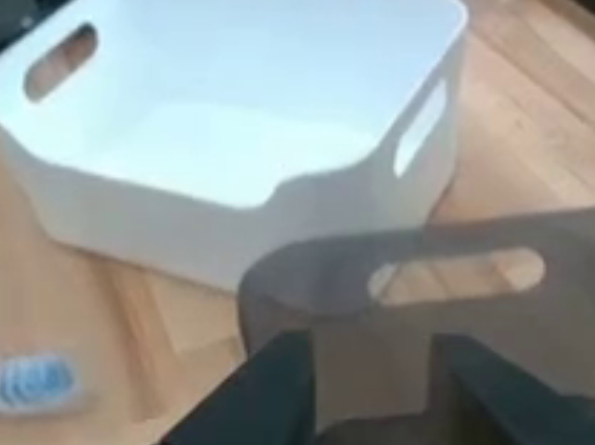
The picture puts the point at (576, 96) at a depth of 48cm.
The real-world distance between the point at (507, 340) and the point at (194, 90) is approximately 25cm.
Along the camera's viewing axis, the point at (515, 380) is 9cm out.
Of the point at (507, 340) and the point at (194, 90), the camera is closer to the point at (507, 340).
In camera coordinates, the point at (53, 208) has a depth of 42cm.
